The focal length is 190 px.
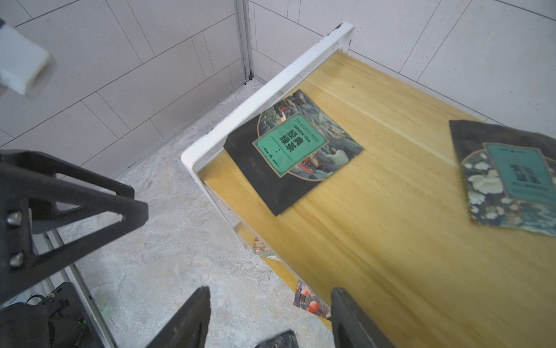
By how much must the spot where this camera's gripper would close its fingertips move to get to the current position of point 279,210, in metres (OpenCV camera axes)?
(0.006, -0.034, 0.042)

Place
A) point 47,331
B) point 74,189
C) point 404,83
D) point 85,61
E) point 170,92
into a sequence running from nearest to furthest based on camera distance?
point 74,189 < point 404,83 < point 47,331 < point 85,61 < point 170,92

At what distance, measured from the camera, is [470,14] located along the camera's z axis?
0.292m

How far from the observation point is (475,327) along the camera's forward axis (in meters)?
0.107

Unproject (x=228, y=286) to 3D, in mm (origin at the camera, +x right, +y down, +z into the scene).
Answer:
(-88, 206, 424)

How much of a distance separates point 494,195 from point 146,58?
2.153 feet

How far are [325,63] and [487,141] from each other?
152mm

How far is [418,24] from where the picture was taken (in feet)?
1.110

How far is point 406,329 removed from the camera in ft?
0.354

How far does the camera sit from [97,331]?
393 mm

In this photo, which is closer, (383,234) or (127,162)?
(383,234)

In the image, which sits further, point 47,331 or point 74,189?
point 47,331

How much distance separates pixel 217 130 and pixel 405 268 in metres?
0.148

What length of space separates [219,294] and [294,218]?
0.367 metres

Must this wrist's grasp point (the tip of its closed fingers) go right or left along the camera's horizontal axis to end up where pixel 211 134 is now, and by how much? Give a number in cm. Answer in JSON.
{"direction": "left", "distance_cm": 4.1}

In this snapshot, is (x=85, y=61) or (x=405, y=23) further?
(x=85, y=61)

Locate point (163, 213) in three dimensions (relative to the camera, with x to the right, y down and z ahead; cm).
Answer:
(-27.2, 6.9, 50.1)

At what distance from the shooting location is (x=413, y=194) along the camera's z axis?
5.52 inches

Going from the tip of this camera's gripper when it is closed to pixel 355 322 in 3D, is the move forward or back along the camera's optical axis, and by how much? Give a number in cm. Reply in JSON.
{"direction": "back", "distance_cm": 2.6}

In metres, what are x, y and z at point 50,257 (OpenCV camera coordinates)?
(-0.132, 0.041, 0.117)

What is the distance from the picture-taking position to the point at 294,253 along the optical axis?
0.415ft

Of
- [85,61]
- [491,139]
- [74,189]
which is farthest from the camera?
[85,61]

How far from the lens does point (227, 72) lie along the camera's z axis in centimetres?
67.5

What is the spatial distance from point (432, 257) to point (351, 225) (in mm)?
51

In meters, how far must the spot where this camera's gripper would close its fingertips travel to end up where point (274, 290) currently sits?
0.361

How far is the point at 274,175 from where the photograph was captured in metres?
0.148

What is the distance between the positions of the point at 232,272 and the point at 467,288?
39.9 cm
